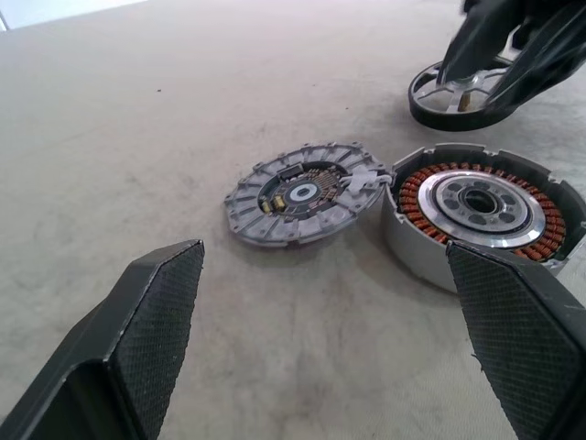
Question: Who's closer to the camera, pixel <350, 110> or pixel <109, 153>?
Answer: pixel <109, 153>

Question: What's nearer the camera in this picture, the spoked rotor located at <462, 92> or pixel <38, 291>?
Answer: pixel <38, 291>

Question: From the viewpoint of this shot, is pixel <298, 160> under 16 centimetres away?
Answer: no

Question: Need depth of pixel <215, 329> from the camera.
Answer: about 15.0 centimetres

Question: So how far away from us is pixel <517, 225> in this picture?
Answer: about 16.2 centimetres

